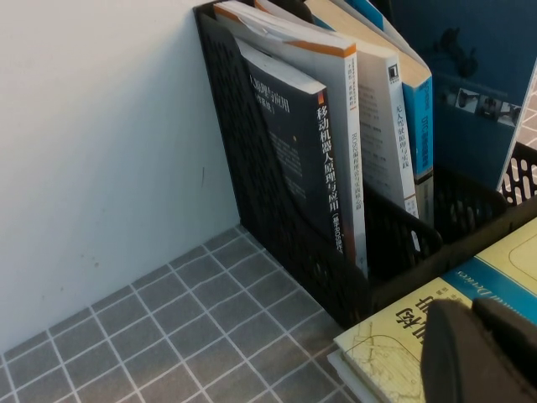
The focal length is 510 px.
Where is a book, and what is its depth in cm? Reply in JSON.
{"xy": [291, 98], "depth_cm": 39.5}
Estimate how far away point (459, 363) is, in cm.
8.2
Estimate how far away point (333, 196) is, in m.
0.429
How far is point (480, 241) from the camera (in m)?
0.468
